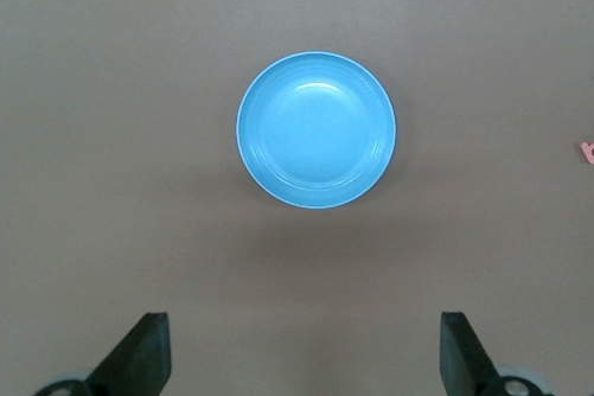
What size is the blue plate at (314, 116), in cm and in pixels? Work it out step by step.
True span ~ 19.6 cm
Edge pixels: (237, 130), (395, 130)
Span in the image = 395 - 237 = 158 px
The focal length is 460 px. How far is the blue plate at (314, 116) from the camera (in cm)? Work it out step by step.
Distance = focal length * true span / span in the image = 460 * 19.6 / 158 = 57.1 cm
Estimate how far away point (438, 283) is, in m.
0.636
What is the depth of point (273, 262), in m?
0.624
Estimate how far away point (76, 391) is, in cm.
10.4
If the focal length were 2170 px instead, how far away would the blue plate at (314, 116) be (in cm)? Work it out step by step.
Distance = focal length * true span / span in the image = 2170 * 19.6 / 158 = 269.2 cm
